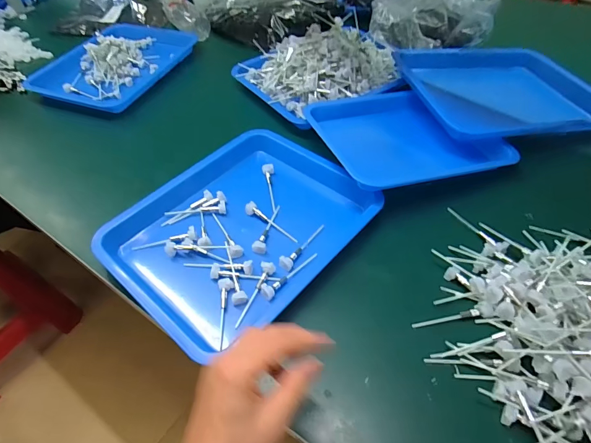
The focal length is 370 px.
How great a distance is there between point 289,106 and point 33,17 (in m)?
0.99

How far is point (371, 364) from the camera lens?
40.6 centimetres

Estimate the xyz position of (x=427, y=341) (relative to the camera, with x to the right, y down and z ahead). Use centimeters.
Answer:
(14.2, 13.2, 41.3)

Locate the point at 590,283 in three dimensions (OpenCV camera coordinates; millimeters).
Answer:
(302, 64, 403)

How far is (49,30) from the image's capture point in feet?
3.30

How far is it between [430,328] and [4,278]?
1.21 metres

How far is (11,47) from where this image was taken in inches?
36.38

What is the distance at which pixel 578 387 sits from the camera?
1.169 ft

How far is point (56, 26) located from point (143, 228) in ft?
2.98

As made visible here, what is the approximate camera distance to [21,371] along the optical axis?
3.625 feet

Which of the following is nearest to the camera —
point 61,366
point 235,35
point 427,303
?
point 427,303

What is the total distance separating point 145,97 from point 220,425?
0.75m

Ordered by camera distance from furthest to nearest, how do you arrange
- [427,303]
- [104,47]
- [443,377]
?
[104,47]
[427,303]
[443,377]

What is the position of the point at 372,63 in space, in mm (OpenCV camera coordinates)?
(151, -317, 750)

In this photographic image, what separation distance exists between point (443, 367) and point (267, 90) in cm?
56.6

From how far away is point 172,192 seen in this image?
538mm

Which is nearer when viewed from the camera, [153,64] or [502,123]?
[502,123]

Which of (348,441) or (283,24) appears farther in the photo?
(283,24)

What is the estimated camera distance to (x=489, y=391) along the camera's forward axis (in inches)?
14.76

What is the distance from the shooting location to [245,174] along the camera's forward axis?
0.61 m

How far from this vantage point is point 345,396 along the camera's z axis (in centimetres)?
37.5

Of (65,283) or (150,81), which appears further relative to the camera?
(65,283)

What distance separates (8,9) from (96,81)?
0.66 m
